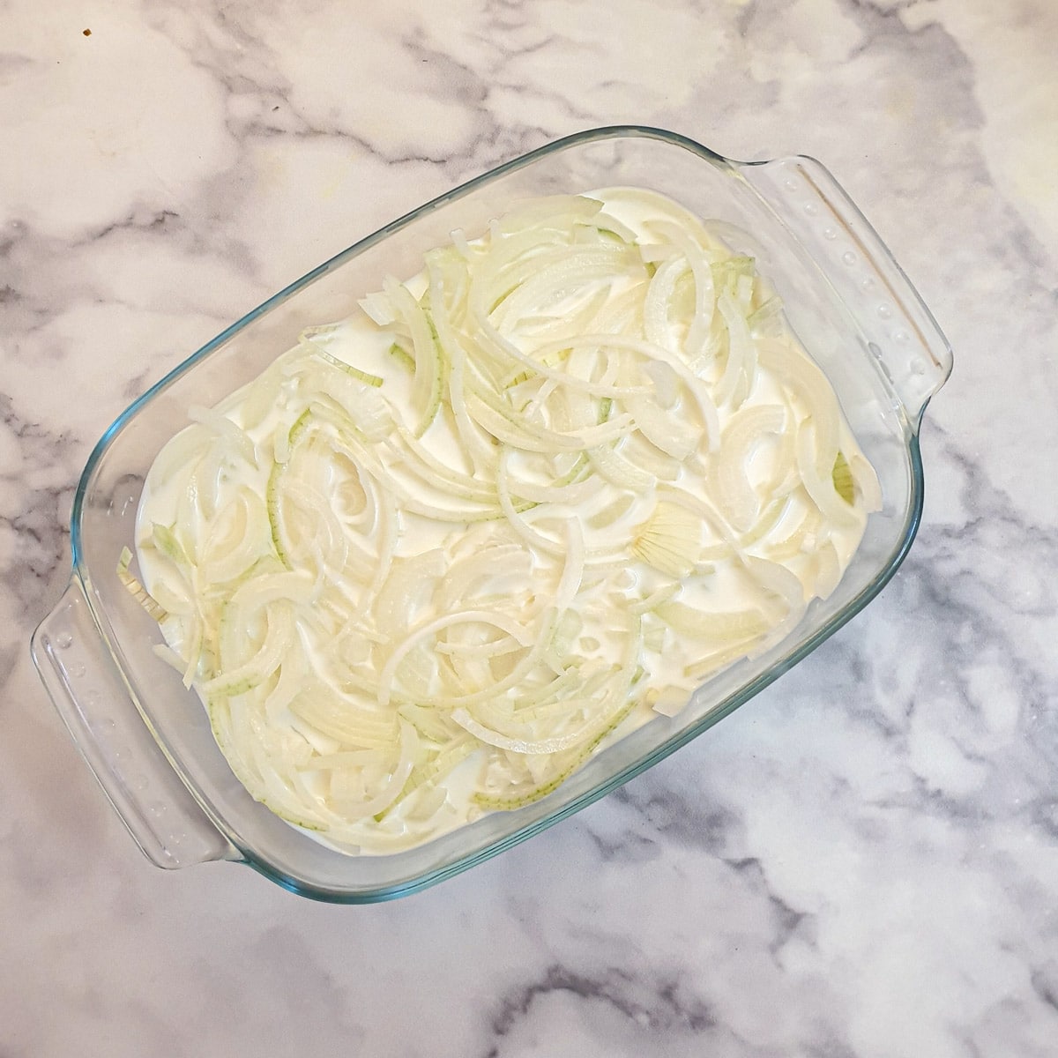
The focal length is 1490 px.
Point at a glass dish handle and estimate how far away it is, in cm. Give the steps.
Position in the image: (121, 740)
Opposite edges: (48, 614), (190, 862)
Span in the image = √((190 - 48)² + (862 - 614)²) = 286 px
Real span ≈ 11.0 cm
Depth = focal length · real span / span in the image = 1490 · 11.0 / 286 = 57.3 cm
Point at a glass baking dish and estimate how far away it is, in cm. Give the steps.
Position in the image: (173, 718)
Opposite edges: (84, 756), (883, 248)
Span in the image = √((883 - 84)² + (756 - 248)²) = 947 px
Real span ≈ 36.9 cm
Depth = focal length · real span / span in the image = 1490 · 36.9 / 947 = 58.1 cm
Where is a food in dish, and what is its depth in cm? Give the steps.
Position in the image: (495, 517)
Opposite edges: (204, 702), (792, 337)
Span in the image = √((792 - 204)² + (702 - 337)²) = 692 px
Real span ≈ 26.3 cm
Depth = focal length · real span / span in the image = 1490 · 26.3 / 692 = 56.6 cm
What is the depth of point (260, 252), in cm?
63.0
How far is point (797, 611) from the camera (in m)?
0.566
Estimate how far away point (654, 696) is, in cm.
56.5
